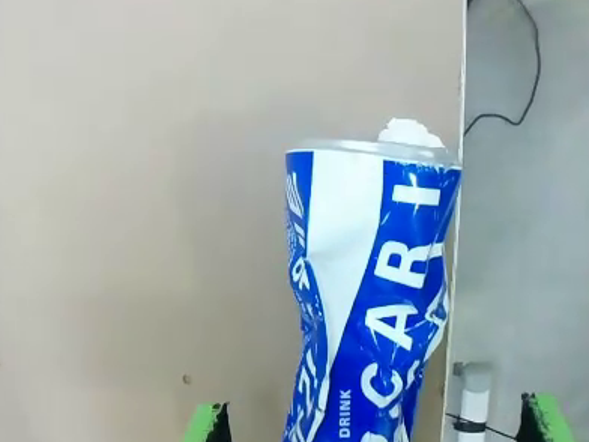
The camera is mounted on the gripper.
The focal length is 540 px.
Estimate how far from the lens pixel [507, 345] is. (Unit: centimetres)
approximately 104.2 cm
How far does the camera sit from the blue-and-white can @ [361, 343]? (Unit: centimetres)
approximately 14.1 cm
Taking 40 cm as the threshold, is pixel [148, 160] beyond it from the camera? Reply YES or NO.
NO
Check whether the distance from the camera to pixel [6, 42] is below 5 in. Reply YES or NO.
NO
